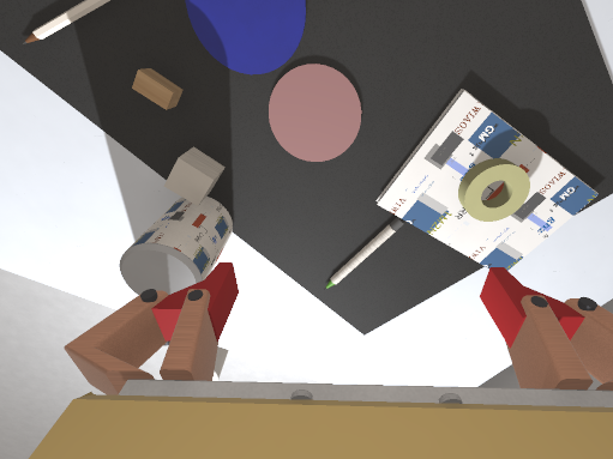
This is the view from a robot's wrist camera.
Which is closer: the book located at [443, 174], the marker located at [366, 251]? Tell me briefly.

Pretty sure it's the book.

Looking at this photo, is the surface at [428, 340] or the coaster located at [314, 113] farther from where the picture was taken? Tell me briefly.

The surface at [428, 340] is farther.

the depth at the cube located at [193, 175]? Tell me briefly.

Approximately 12.1 in.

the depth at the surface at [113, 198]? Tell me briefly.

14.8 in.

